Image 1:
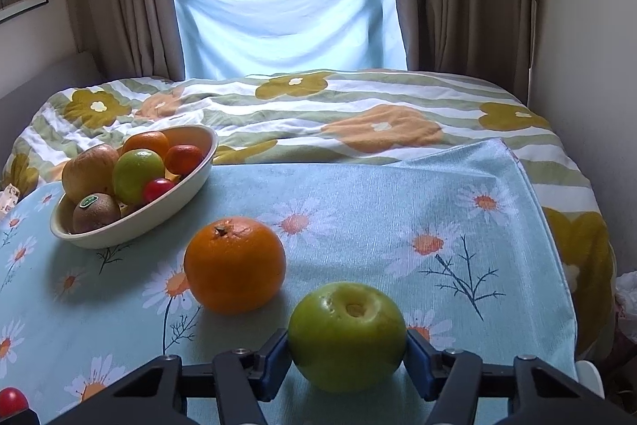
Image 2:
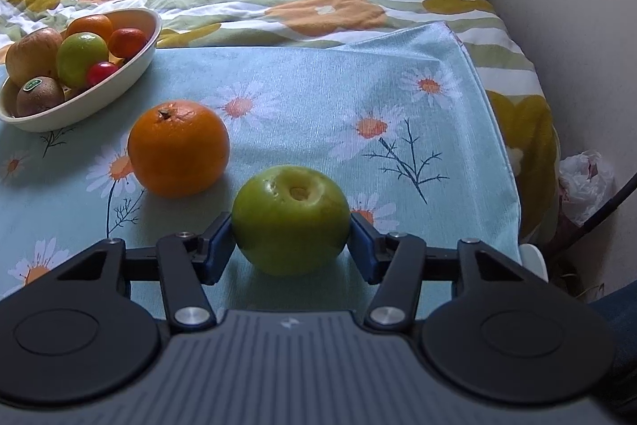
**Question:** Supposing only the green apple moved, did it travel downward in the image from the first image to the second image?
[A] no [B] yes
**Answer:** A

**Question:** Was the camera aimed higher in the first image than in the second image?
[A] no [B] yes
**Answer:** B

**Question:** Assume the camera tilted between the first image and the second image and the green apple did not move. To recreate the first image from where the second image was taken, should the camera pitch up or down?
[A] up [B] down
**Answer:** A

